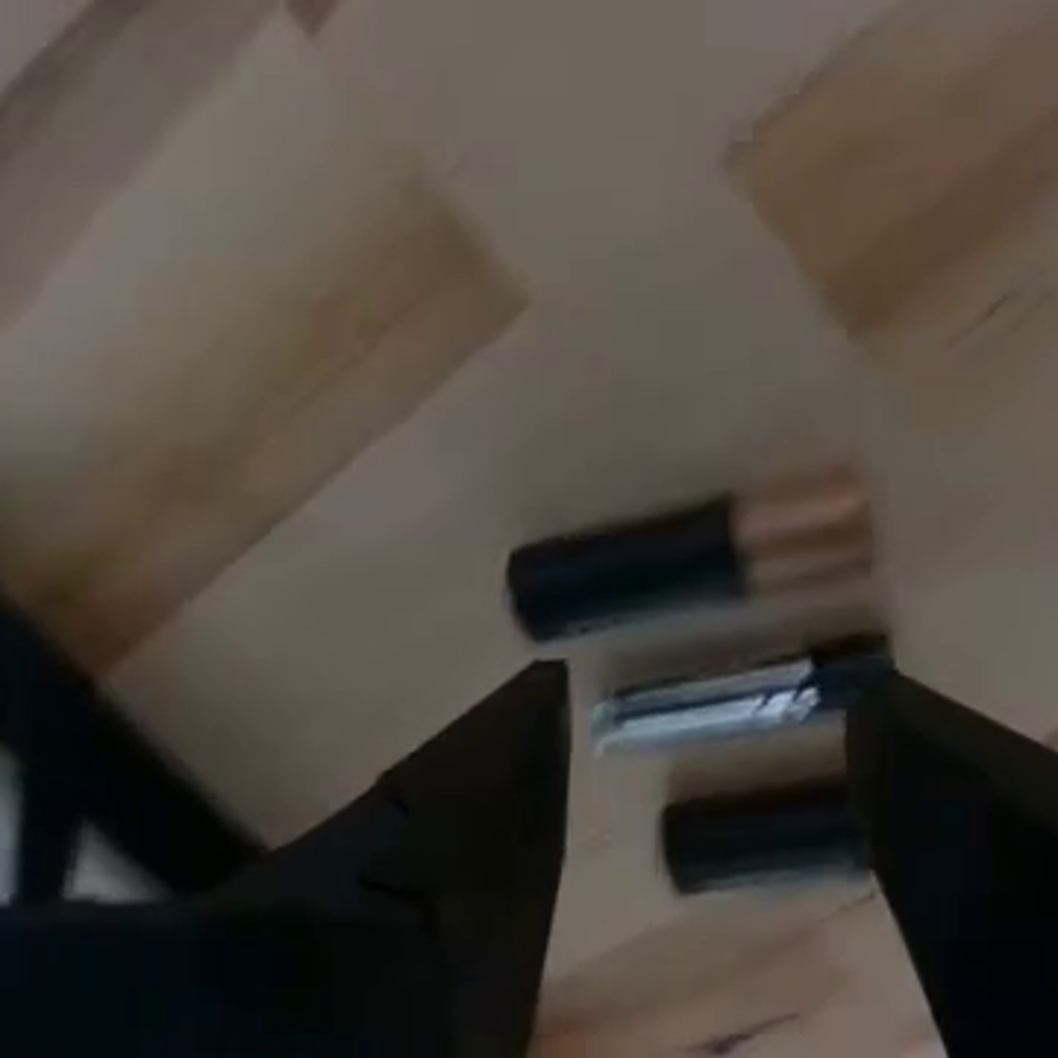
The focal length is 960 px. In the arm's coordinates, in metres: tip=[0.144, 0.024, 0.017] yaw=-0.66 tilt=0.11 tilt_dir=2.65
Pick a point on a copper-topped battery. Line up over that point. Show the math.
Copper-topped battery: at (759, 542)
Where the gripper would land: (710, 603)
Offset right in the picture ≈ 0.007 m
Offset up in the picture ≈ 0.013 m
Picture right, in the arm's axes = (cos(yaw), sin(yaw)) = (cos(-0.66), sin(-0.66)) = (0.790, -0.613)
Picture up, in the arm's axes = (-sin(yaw), cos(yaw)) = (0.613, 0.790)
Move = offset right × picture right + offset up × picture up = 0.007 × (0.790, -0.613) + 0.013 × (0.613, 0.790) = (0.013, 0.006) m
Goal = tip + move = (0.144, 0.024) + (0.013, 0.006) = (0.157, 0.030) m
Distance to move = √(0.013² + 0.006²) = 0.014 m
Lined up before the move (within 0.02 m)? 0.014 < 0.02, so yes
